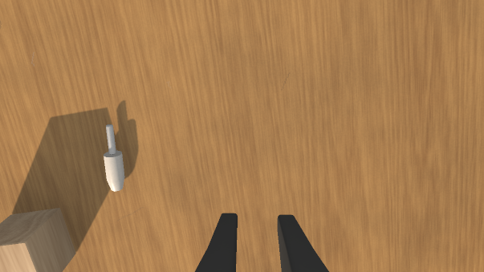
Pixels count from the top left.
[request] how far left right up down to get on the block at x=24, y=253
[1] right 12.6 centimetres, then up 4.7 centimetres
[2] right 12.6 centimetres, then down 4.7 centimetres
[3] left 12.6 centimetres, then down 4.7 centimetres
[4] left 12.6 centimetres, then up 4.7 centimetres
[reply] 3
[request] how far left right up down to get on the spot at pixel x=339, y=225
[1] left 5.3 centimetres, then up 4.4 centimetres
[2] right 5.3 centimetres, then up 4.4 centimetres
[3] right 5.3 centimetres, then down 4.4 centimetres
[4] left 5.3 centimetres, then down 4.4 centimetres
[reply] 3
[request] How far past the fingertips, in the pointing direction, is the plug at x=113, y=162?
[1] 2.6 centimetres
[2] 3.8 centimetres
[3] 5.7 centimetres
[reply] 3
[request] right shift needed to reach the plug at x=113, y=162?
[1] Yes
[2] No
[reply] 2
